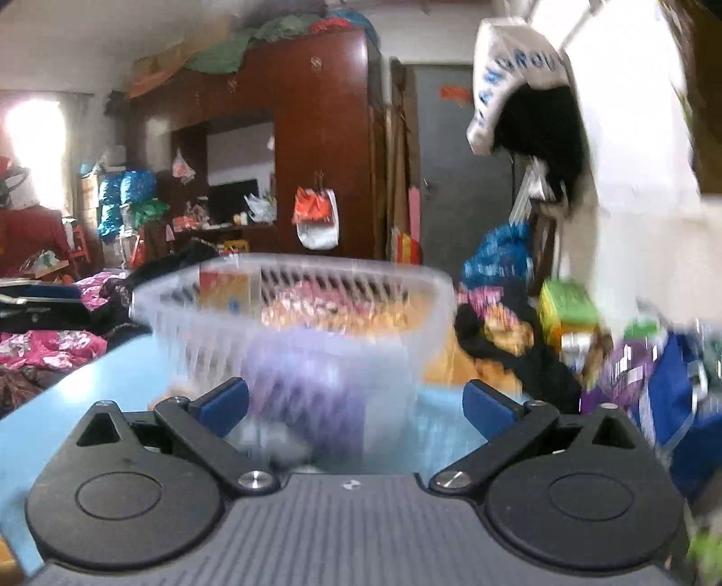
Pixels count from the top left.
When the green box at pixel <563, 307> and the spot at <255, 173> are compared by camera distance, the farther is the spot at <255, 173>.
The actual distance between the green box at pixel <563, 307> and the light blue table at pixel <90, 378> is close to 4.0 feet.
The distance between the lens and the light blue table at pixel <90, 378> is 1.2 feet.
